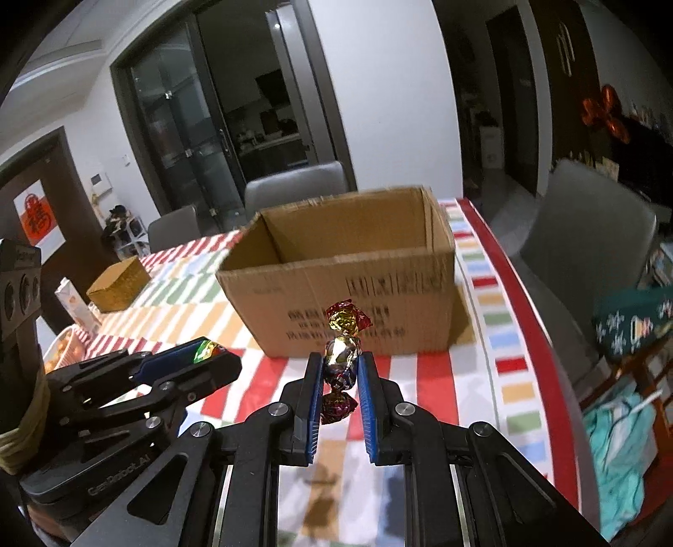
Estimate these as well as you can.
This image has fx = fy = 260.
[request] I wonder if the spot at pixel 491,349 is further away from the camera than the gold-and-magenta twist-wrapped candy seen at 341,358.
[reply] Yes
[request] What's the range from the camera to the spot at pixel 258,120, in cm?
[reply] 306.1 cm
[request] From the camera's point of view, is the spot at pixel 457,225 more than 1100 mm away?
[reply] No
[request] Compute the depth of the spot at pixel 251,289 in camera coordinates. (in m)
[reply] 0.245 m
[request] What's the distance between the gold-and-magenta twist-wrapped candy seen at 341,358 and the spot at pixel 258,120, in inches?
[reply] 159.6 in
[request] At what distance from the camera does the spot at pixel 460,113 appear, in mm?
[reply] 2628 mm
